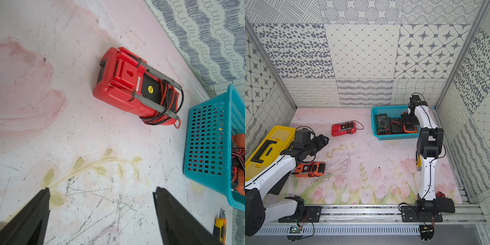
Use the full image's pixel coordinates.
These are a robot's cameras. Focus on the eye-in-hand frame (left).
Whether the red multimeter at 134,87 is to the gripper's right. Yep
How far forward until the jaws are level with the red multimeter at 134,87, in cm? ~16.1 cm
